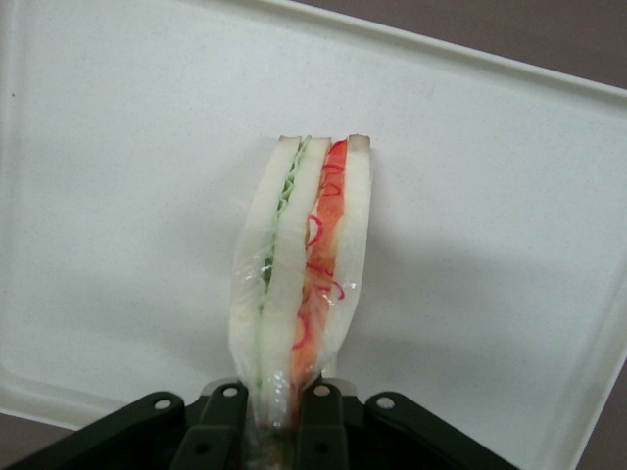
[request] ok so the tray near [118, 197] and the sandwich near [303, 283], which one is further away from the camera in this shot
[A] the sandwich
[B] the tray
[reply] [B]
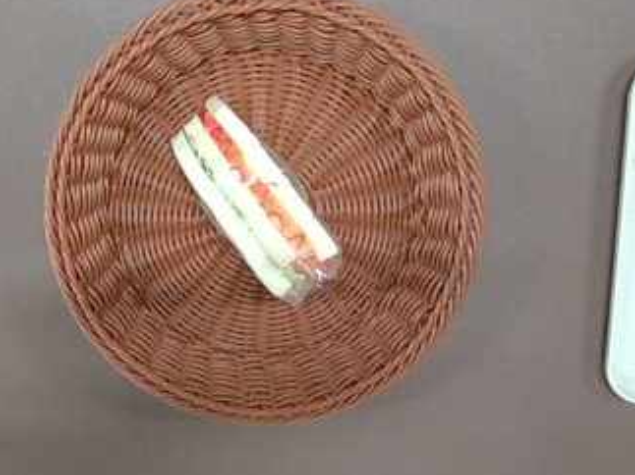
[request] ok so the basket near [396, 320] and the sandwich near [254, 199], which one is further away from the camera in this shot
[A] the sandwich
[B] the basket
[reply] [B]
